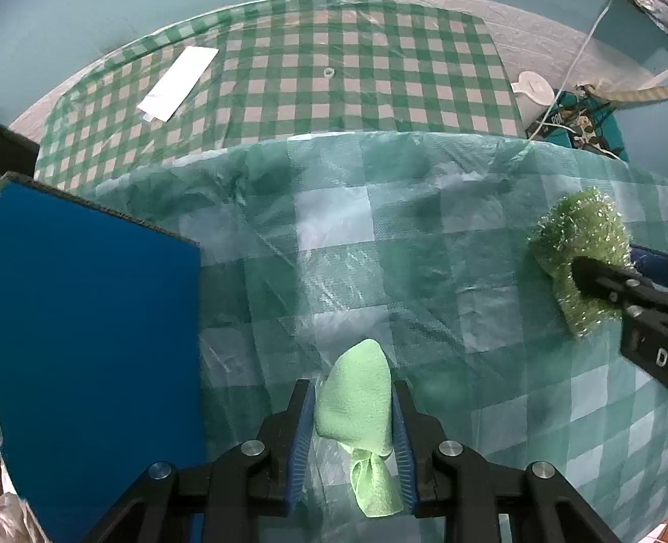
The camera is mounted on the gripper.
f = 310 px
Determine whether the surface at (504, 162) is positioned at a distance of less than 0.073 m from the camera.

Nope.

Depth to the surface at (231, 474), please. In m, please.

About 0.062 m.

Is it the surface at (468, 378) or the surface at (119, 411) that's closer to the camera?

The surface at (119, 411).

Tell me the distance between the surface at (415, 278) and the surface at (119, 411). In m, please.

About 0.131 m.

